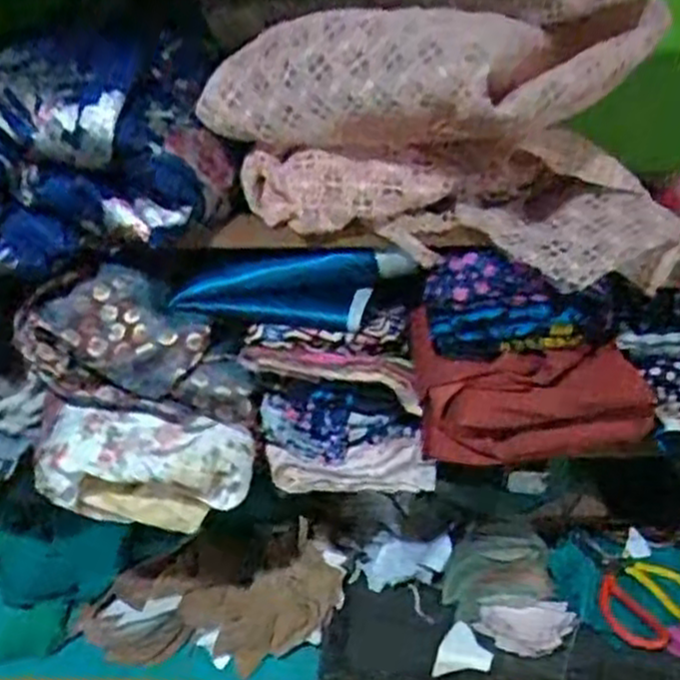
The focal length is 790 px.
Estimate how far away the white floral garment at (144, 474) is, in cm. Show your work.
Opposite edges: (34, 449), (250, 485)
True size ≈ 21.8 cm
Size in the image = √((250 - 34)² + (485 - 449)²) = 219 px
Distance = focal length × true size / size in the image = 790 × 21.8 / 219 = 78.6 cm
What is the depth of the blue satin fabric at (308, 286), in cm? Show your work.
Opposite edges: (169, 308), (418, 268)
True size ≈ 24.2 cm
Size in the image = √((418 - 169)² + (308 - 268)²) = 252 px
Distance = focal length × true size / size in the image = 790 × 24.2 / 252 = 75.9 cm
